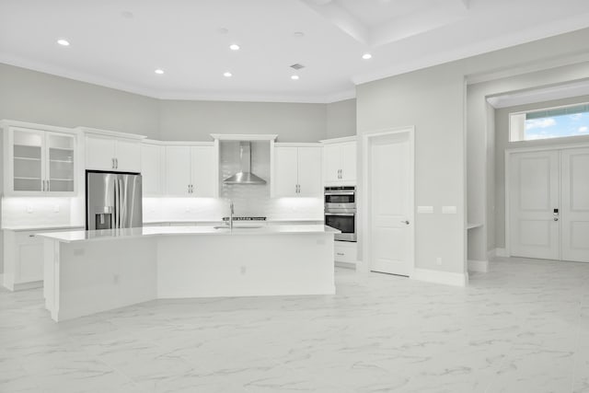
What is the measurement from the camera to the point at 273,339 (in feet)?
10.5

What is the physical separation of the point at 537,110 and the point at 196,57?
6.74 m

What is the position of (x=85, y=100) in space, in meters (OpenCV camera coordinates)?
(-3.54, -1.62, 6.07)

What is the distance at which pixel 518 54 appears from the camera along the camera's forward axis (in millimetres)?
4629

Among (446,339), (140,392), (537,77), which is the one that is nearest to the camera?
(140,392)

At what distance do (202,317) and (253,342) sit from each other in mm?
906

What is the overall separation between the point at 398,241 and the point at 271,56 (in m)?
3.49

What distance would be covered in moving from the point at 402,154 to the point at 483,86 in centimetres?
209

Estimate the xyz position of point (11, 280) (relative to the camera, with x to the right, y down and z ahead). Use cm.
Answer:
(-386, 114, 491)

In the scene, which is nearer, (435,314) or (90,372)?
(90,372)

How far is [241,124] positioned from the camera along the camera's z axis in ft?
24.2

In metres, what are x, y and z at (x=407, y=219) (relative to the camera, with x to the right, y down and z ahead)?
(1.77, 0.36, 5.64)

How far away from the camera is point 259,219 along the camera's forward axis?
7.26m

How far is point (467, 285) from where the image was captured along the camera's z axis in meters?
5.12

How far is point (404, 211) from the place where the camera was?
5.71 metres

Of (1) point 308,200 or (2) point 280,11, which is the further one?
(1) point 308,200

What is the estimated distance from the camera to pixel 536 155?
24.3ft

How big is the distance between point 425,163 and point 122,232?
4.27m

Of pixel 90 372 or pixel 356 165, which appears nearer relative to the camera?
pixel 90 372

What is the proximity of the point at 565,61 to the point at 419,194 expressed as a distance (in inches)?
96.4

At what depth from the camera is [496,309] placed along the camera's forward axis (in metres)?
4.04

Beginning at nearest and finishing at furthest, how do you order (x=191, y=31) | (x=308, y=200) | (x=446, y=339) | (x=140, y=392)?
1. (x=140, y=392)
2. (x=446, y=339)
3. (x=191, y=31)
4. (x=308, y=200)

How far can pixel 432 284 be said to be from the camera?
519cm
